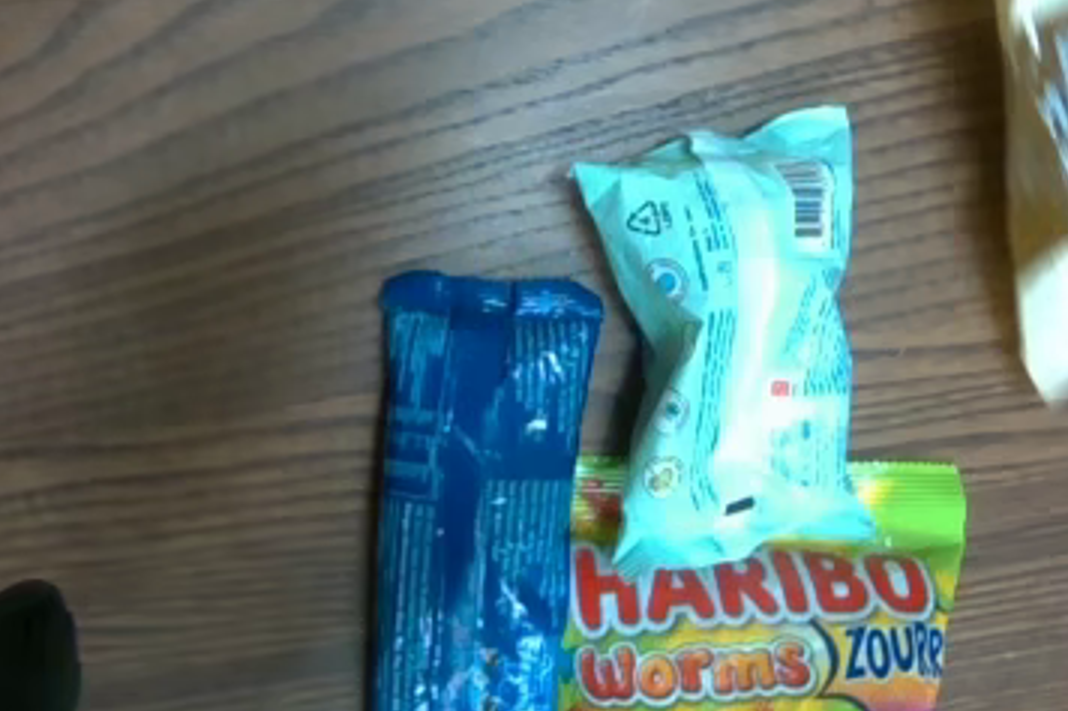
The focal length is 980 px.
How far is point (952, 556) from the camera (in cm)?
30.6
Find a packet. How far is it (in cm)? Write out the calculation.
Pixel: (721, 214)
Endpoints: (709, 132), (757, 544)
Span in pixels = √((757 − 709)² + (544 − 132)²) = 415 px
True span ≈ 12.0 cm
Distance from the camera = focal length × true span / span in pixels = 980 × 12.0 / 415 = 28.3 cm
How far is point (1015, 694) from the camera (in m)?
0.330
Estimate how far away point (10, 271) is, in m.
0.269
